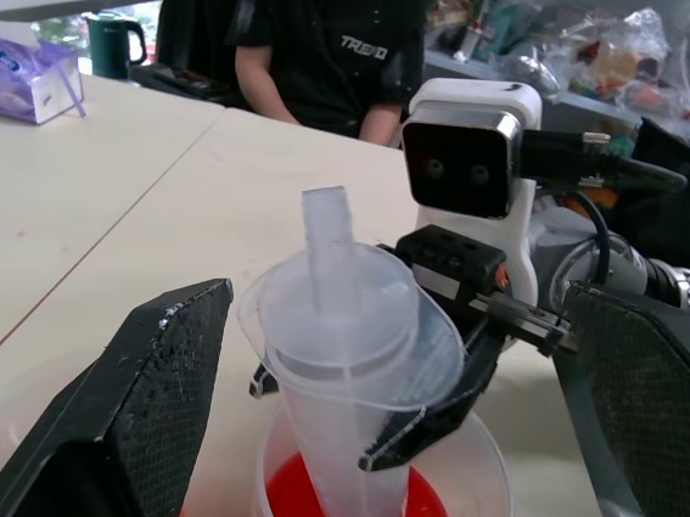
The depth at the seated person located at x=329, y=40 is 102 centimetres.
The vector from the surface at x=508, y=12 to the surface at x=246, y=5 has a length of 84 centimetres.
The depth at the surface at x=246, y=5 is 101 centimetres.
In camera coordinates, the surface at x=649, y=176 has a depth of 16 centimetres.
